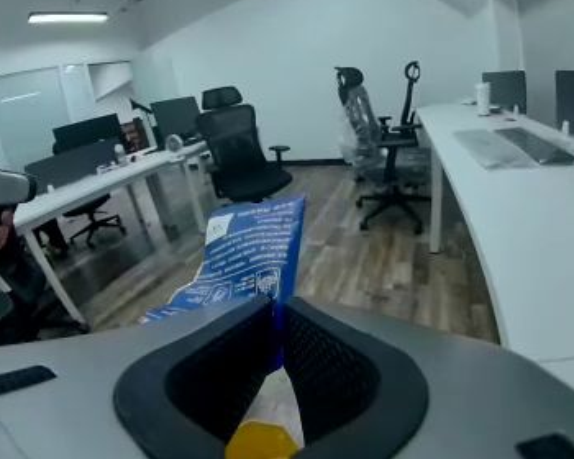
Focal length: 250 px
Nearer to camera: point [97, 102], or point [310, 79]?
Answer: I'd say point [310, 79].
Say the depth of point [148, 228].
Answer: Close to 2.43 meters.
Estimate how far from the lens point [64, 69] is.
Answer: It's 2.55 meters away.
What's the range from the camera to point [143, 256]?
Answer: Roughly 1.96 meters.
Point [386, 276] is how far from the camera?
Answer: I'd say 1.38 meters.
Give me the depth of point [82, 46].
Answer: Point [82, 46] sits about 2.64 meters away.
